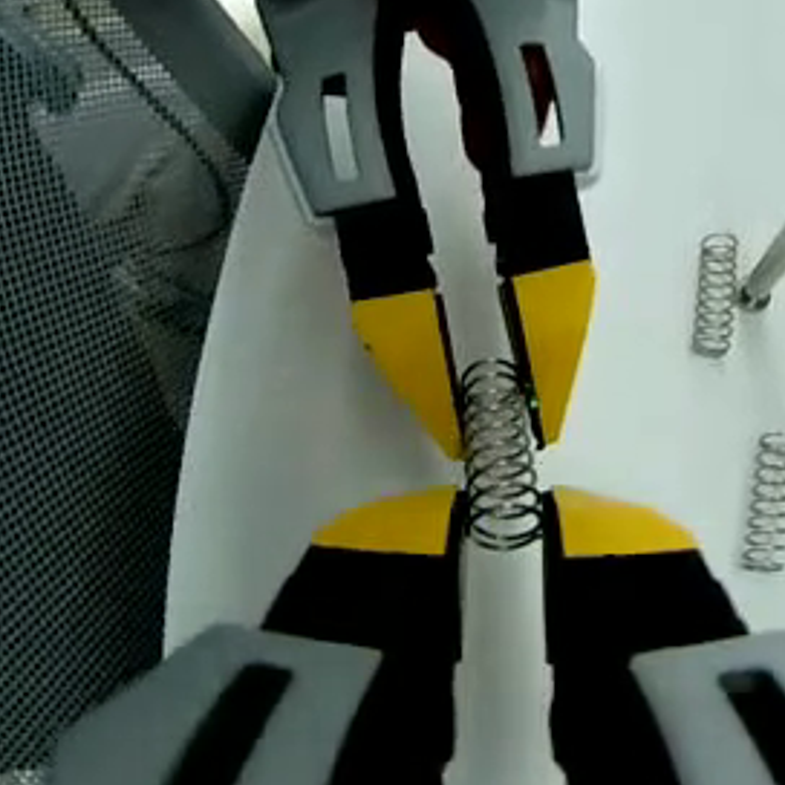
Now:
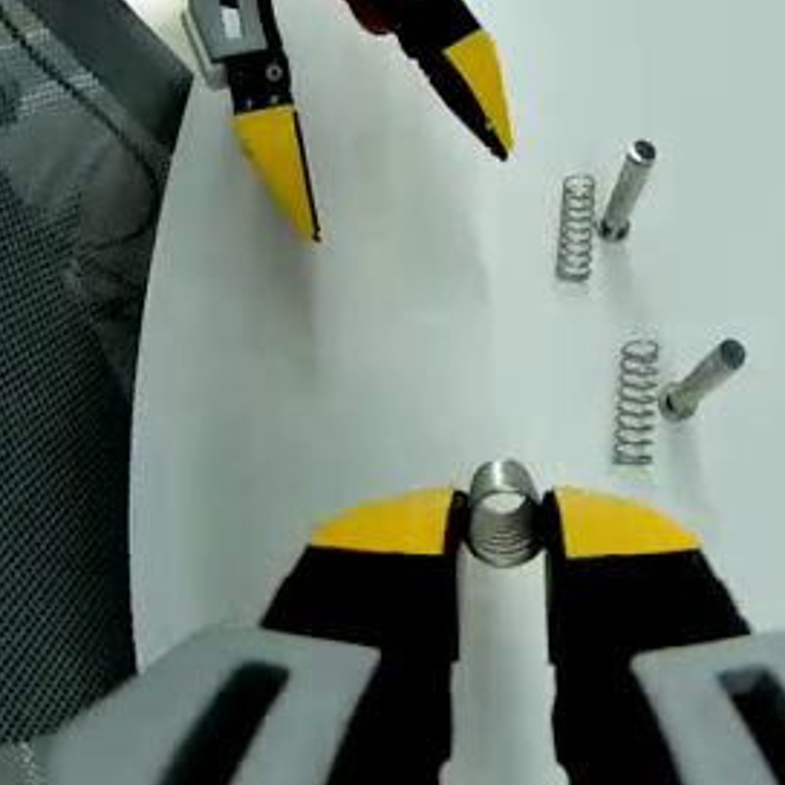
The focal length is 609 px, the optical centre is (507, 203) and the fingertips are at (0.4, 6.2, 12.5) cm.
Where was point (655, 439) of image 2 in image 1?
out of view
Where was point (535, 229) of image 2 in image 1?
[670, 293]
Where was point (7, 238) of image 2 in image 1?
[52, 234]
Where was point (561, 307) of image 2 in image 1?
[694, 385]
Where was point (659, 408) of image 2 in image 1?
out of view
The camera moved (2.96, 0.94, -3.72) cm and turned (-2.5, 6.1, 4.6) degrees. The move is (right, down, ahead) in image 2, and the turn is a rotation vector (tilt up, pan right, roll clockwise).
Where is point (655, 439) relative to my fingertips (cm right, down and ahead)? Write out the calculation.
Same point in image 1: out of view, so can't triangulate
Estimated depth: about 23.3 cm
Right of the camera: about 6.1 cm
Down from the camera: about 9.8 cm
Offset = (right, down, depth) - fingertips = (6.1, 9.8, 23.3) - (0.4, 6.2, 12.5) = (5.7, 3.6, 10.8) cm
Between the fingers? no
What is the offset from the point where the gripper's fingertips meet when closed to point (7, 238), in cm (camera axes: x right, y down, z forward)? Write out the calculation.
Same point in image 1: (52, 234)
Lens distortion: too large to triangulate
Estimated depth: about 20.9 cm
Right of the camera: about -22.9 cm
Down from the camera: about 1.6 cm
Offset = (right, down, depth) - fingertips = (-22.9, 1.6, 20.9) - (0.4, 6.2, 12.5) = (-23.3, -4.6, 8.4) cm
Between the fingers? no
